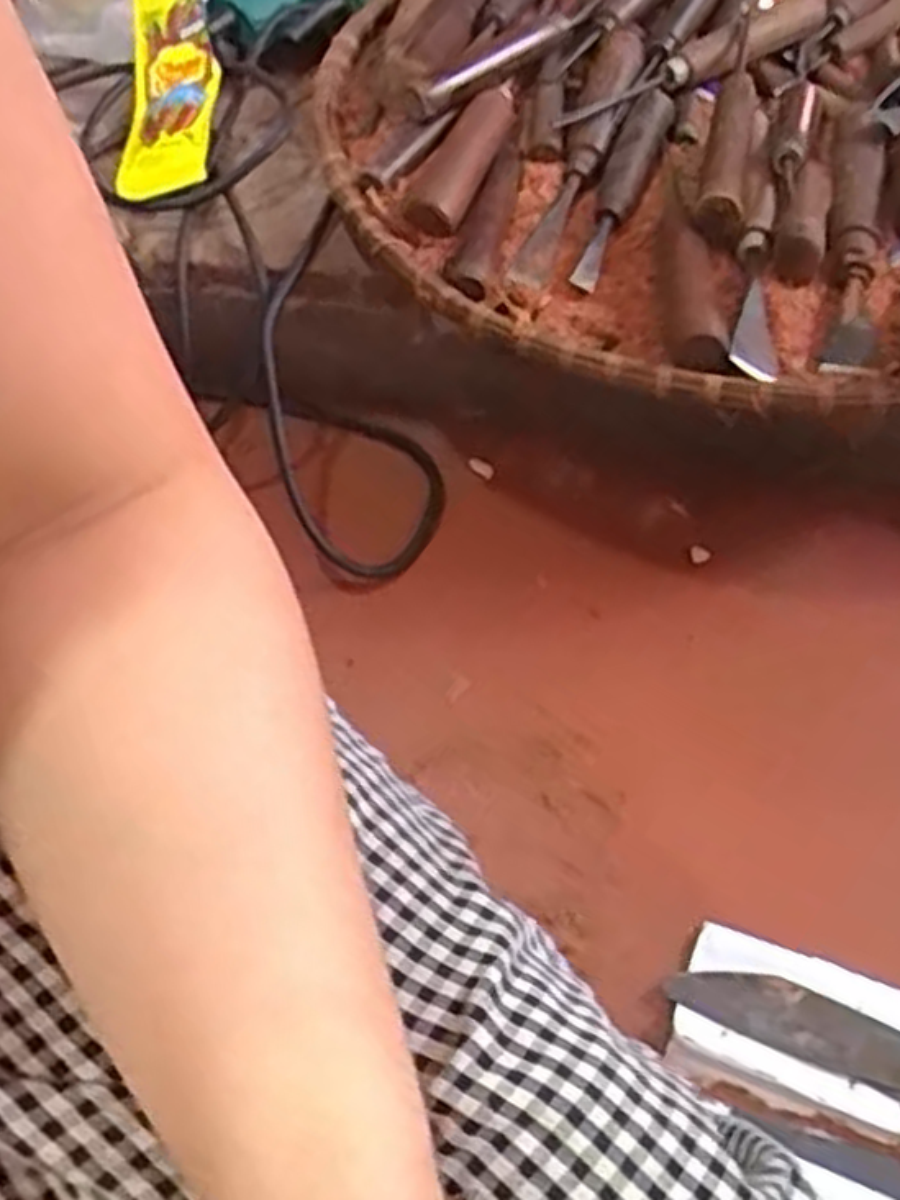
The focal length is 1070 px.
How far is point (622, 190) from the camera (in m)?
0.543
